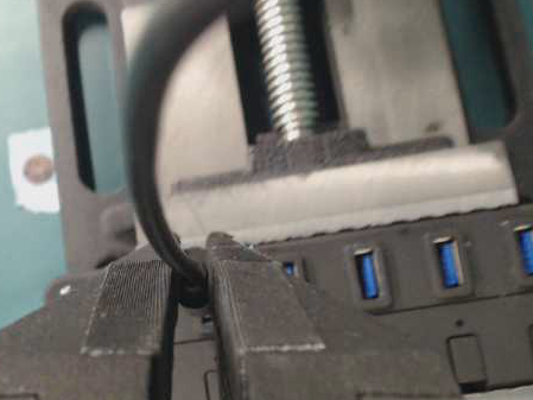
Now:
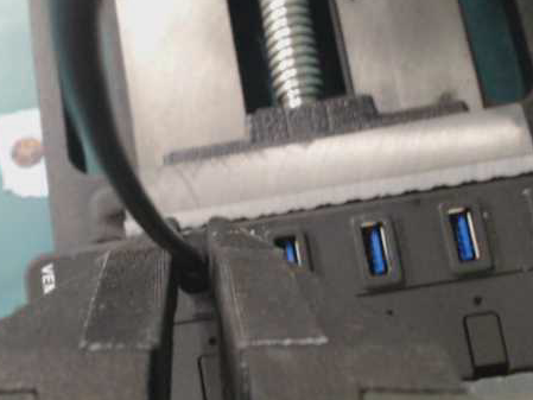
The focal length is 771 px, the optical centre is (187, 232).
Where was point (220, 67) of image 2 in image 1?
[223, 96]
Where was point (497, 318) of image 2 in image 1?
[477, 340]
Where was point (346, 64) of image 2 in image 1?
[340, 95]
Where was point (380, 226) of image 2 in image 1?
[371, 253]
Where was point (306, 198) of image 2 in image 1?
[304, 227]
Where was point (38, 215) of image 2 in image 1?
[49, 231]
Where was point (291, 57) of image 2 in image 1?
[290, 91]
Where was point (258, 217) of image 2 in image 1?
[258, 244]
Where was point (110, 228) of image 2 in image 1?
[119, 245]
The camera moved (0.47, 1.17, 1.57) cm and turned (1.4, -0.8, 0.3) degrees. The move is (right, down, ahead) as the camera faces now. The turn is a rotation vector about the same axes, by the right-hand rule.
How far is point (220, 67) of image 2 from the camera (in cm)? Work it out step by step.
In image 1: (223, 96)
Lens distortion: small
Corrected for the turn = (223, 96) rotated by (-1.4, 0.8, -0.3) degrees = (233, 115)
Shift in y = 115 - 67 = 48 px
Pixels from centre = 115 - 232 = -117 px
Depth = (focal length × move down - pixels from centre × move ahead) / shift = (771 × 1.17 - (-117) × 1.57) / 48 = (902.07 - (-183.69)) / 48 = 1085.76 / 48 = 22.6 cm
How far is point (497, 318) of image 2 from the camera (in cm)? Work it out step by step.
In image 1: (477, 340)
Lens distortion: small
Corrected for the turn = (477, 340) rotated by (-1.4, 0.8, -0.3) degrees = (491, 358)
Shift in y = 358 - 318 = 40 px
Pixels from centre = 358 - 232 = 126 px
Depth = (focal length × move down - pixels from centre × move ahead) / shift = (771 × 1.17 - 126 × 1.57) / 40 = (902.07 - 197.82) / 40 = 704.25 / 40 = 17.6 cm
